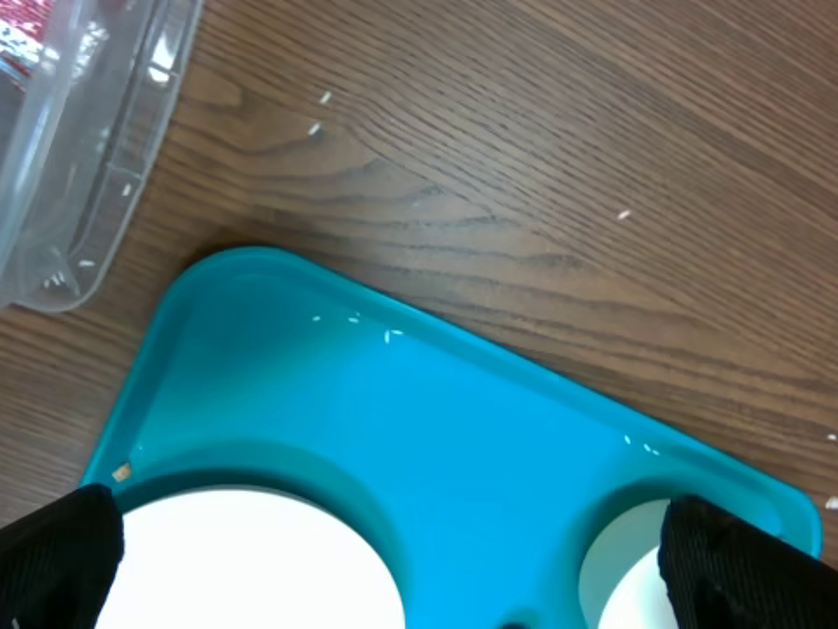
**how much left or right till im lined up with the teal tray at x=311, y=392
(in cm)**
Left: 4.1cm

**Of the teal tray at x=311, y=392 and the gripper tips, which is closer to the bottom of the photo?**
The gripper tips

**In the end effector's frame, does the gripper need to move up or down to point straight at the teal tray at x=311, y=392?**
Down

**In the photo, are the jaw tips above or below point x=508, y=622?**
Above

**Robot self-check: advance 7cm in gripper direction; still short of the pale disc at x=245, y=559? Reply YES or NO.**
YES

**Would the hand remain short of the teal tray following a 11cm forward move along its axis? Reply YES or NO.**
YES

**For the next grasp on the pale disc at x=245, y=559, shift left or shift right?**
Left

